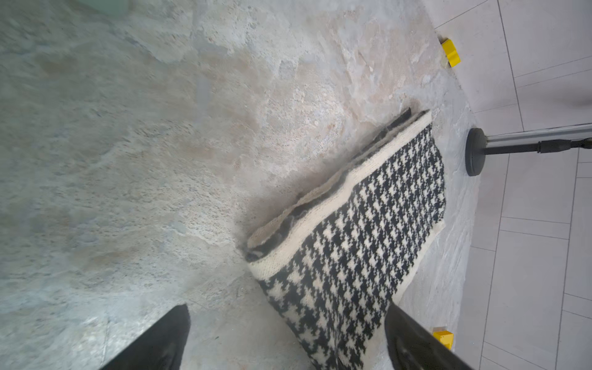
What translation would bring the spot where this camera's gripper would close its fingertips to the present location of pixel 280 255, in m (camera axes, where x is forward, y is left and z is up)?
(0.066, 0.007, 0.004)

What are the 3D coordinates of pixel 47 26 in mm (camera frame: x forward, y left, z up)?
(101, 118, 76)

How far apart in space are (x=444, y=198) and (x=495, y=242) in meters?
0.380

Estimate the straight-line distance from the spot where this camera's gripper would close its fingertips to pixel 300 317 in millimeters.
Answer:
98

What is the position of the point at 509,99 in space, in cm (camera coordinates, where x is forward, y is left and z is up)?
(50.0, -53.5, 21.0)

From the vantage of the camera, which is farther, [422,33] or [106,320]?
[422,33]

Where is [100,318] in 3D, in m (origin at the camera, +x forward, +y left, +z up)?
(0.119, 0.109, -0.069)

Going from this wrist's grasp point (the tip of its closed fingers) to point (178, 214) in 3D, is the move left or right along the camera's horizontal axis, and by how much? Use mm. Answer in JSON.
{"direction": "left", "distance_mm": 75}

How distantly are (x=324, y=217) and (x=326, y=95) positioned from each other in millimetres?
118

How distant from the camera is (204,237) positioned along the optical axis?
5.93 inches

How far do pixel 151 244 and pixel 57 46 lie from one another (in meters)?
0.108

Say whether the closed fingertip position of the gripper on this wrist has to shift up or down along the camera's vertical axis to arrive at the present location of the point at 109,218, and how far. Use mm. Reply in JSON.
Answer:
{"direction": "up", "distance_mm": 36}

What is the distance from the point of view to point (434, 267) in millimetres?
423

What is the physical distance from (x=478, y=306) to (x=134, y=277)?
2.811 feet

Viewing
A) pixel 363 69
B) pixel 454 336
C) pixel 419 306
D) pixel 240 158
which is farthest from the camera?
pixel 454 336

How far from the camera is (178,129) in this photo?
137mm

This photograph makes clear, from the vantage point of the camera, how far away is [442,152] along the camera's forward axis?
41.4 cm

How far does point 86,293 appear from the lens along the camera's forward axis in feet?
0.377

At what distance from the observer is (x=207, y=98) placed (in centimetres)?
14.7

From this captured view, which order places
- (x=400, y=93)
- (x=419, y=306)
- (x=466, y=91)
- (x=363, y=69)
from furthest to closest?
1. (x=466, y=91)
2. (x=419, y=306)
3. (x=400, y=93)
4. (x=363, y=69)

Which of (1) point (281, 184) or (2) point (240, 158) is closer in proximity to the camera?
(2) point (240, 158)

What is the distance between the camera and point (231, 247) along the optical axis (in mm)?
163

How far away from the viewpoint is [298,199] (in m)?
0.201

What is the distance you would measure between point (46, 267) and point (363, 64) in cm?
31.2

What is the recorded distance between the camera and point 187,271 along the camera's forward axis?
0.145m

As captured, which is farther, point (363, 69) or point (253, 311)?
point (363, 69)

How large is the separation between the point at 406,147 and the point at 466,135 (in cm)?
33.8
